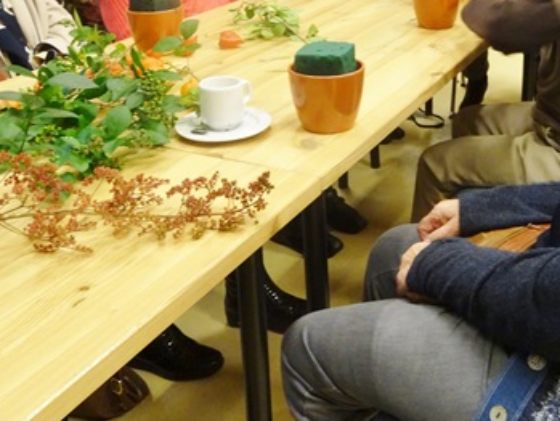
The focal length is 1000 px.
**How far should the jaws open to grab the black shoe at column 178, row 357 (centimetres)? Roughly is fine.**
~10 centimetres

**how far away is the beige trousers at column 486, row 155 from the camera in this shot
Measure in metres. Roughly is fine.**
~1.92 metres

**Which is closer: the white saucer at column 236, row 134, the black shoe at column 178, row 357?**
the white saucer

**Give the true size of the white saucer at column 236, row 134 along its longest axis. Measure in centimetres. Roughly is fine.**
~14 centimetres

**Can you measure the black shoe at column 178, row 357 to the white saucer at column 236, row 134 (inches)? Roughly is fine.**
~32 inches

